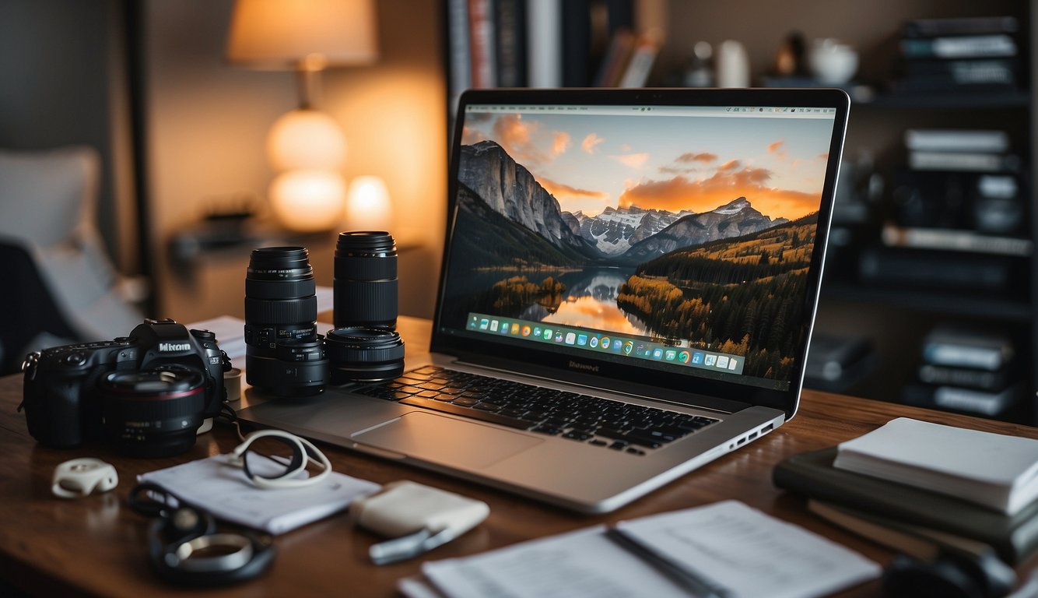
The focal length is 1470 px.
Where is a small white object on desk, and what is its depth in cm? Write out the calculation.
Position in the image: (415, 518)
Opposite edges: (358, 525), (489, 511)
Size in the image = sqrt((489 - 358)**2 + (525 - 511)**2) = 132 px
Physical size ~ 7.8 cm
Distance = focal length * physical size / size in the image = 1470 * 7.8 / 132 = 86.9 cm
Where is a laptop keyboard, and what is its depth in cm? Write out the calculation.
Position in the image: (540, 409)
Opposite edges: (356, 391), (714, 422)
Size in the image = sqrt((714 - 356)**2 + (422 - 391)**2) = 359 px
Physical size ~ 25.9 cm
Distance = focal length * physical size / size in the image = 1470 * 25.9 / 359 = 106.1 cm
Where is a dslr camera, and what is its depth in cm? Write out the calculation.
Position in the image: (127, 388)
Opposite edges: (20, 407), (229, 367)
Size in the image = sqrt((229 - 20)**2 + (407 - 367)**2) = 213 px
Physical size ~ 14.7 cm
Distance = focal length * physical size / size in the image = 1470 * 14.7 / 213 = 101.5 cm
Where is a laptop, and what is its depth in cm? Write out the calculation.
Position in the image: (609, 293)
Opposite edges: (394, 459), (846, 102)
Size in the image = sqrt((846 - 394)**2 + (459 - 102)**2) = 576 px
Physical size ~ 43.1 cm
Distance = focal length * physical size / size in the image = 1470 * 43.1 / 576 = 110.0 cm
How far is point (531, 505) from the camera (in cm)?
92.2
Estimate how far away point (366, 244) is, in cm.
116.0
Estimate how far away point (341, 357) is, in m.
1.127
